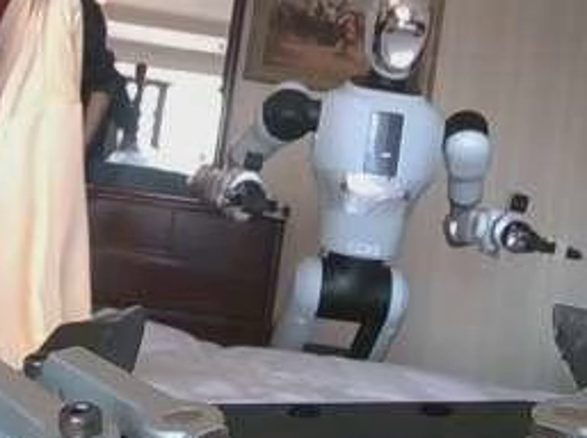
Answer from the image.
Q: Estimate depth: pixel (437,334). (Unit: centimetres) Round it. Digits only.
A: 389
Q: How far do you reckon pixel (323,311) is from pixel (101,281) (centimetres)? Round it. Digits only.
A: 136
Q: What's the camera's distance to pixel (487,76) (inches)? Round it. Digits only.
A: 153
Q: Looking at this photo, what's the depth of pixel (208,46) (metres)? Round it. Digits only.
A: 3.66
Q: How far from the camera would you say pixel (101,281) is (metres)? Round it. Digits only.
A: 3.22
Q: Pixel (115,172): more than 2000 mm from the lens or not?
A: yes
